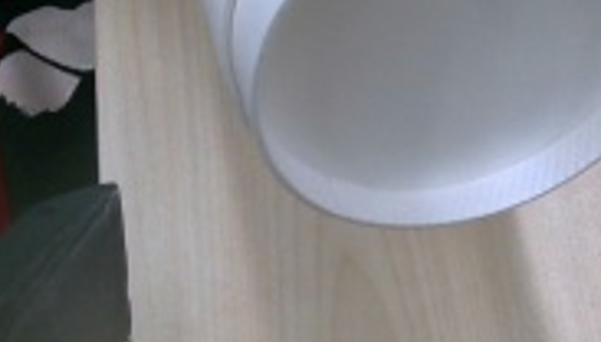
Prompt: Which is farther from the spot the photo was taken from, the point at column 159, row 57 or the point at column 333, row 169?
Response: I'd go with the point at column 159, row 57.

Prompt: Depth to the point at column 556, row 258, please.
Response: 17.3 cm.

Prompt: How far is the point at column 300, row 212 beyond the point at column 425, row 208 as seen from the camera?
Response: Roughly 8.8 cm.

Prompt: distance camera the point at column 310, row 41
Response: 8.3 cm.

